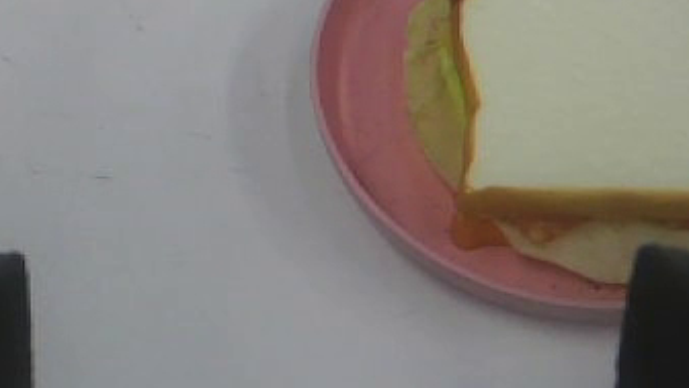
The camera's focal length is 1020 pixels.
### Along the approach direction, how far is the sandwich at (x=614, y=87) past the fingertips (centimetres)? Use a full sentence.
The gripper's remaining advance to be level with the sandwich at (x=614, y=87) is 23.7 centimetres.

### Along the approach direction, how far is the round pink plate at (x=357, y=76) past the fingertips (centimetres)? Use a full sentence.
The gripper's remaining advance to be level with the round pink plate at (x=357, y=76) is 29.1 centimetres.

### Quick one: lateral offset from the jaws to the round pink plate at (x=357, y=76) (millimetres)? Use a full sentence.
The left/right displacement of the round pink plate at (x=357, y=76) relative to the tool tip is 19 millimetres to the right.

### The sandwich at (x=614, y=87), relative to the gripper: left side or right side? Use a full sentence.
To line up with the sandwich at (x=614, y=87), the gripper must shift right.

